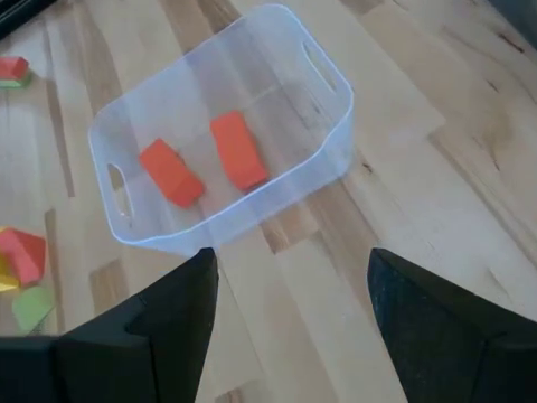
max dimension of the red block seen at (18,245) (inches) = 2.3
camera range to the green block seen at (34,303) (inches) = 13.8
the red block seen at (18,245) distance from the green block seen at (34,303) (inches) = 2.5
